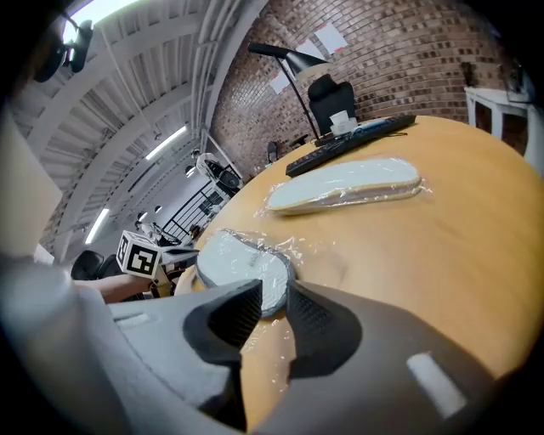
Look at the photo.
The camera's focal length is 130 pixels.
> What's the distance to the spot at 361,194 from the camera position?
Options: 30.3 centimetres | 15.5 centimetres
15.5 centimetres
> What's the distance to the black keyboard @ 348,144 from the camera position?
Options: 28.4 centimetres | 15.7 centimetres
28.4 centimetres
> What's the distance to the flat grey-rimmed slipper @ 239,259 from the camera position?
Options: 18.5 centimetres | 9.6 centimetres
18.5 centimetres
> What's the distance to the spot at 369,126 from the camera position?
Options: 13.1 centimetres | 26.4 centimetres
26.4 centimetres
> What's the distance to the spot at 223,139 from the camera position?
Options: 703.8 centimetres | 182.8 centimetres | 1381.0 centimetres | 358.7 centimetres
358.7 centimetres
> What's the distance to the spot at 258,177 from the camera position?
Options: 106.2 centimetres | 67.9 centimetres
67.9 centimetres
